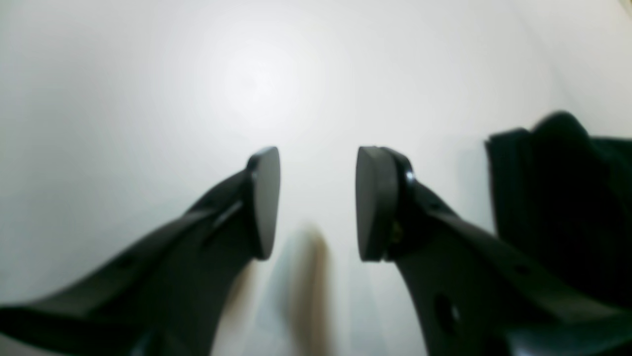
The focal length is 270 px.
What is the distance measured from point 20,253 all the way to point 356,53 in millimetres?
225

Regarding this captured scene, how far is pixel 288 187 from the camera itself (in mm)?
168

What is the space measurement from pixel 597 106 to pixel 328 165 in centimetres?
33.1

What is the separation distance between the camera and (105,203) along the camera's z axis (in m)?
0.13

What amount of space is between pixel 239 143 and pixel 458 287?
5.42 inches

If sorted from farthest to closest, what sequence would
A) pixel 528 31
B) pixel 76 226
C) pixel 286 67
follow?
1. pixel 528 31
2. pixel 286 67
3. pixel 76 226

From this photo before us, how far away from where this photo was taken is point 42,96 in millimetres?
134

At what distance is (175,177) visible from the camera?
14.9 centimetres

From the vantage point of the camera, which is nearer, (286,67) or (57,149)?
(57,149)

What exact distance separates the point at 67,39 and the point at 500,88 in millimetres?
321

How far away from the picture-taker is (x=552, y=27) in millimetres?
291

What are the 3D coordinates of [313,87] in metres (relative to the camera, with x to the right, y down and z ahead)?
(-0.005, -0.065, 0.186)

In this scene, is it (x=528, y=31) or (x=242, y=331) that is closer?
(x=242, y=331)

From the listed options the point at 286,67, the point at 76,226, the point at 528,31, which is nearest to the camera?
the point at 76,226

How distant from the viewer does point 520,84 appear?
0.26m

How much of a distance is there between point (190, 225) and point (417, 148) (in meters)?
0.17

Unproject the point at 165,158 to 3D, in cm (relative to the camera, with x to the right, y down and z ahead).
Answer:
(-8.6, -1.2, 14.8)

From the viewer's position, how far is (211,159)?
0.515ft

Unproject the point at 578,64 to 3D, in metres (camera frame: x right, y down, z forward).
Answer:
(0.289, -0.131, 0.295)

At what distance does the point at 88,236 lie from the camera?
12.7 centimetres

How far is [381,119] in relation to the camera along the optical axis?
0.650ft

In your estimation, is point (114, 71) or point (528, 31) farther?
point (528, 31)

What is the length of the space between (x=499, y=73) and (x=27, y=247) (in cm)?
35.4
